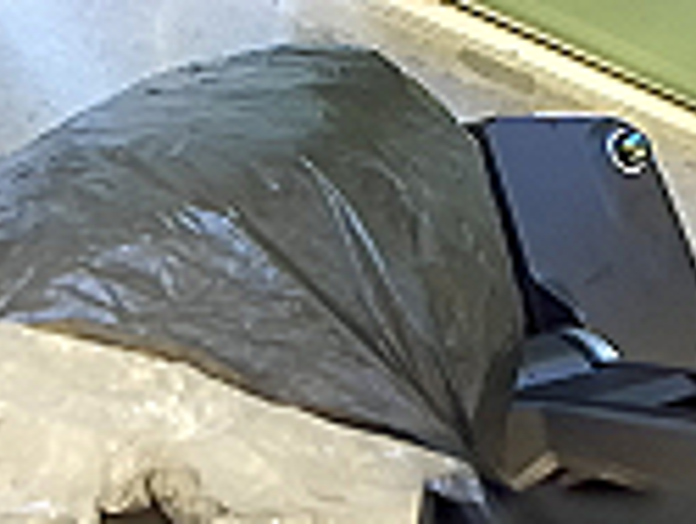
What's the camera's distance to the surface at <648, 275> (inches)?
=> roughly 21.9 in
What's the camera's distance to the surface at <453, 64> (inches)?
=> roughly 34.6 in
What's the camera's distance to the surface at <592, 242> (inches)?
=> roughly 21.6 in
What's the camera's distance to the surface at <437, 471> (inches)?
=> roughly 4.9 in
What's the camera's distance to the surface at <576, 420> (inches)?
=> roughly 9.7 in
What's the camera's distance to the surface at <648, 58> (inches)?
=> roughly 39.3 in
